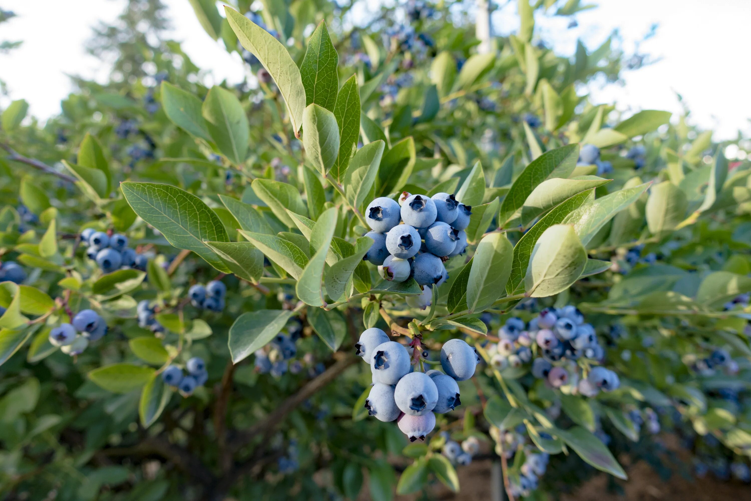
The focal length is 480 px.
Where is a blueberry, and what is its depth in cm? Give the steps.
Location: (389, 363)
Edges: (380, 382), (398, 343)
Size in the image = sqrt((398 - 380)**2 + (382 - 343)**2) = 43 px
True size ~ 1.5 cm
Depth = focal length * true size / size in the image = 480 * 1.5 / 43 = 16.7 cm
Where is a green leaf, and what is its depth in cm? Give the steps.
Location: (272, 63)
Edges: (229, 7), (301, 123)
Size in the image = sqrt((301 - 229)**2 + (123 - 7)**2) = 137 px
True size ~ 5.2 cm
Depth = focal length * true size / size in the image = 480 * 5.2 / 137 = 18.2 cm
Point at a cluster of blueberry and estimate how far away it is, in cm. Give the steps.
Location: (554, 350)
Edges: (499, 330), (617, 375)
Size in the image = sqrt((617 - 499)**2 + (375 - 330)**2) = 126 px
True size ~ 8.1 cm
Depth = focal length * true size / size in the image = 480 * 8.1 / 126 = 30.9 cm
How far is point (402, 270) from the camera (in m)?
0.178
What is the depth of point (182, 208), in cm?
20.2
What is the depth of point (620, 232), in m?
0.318
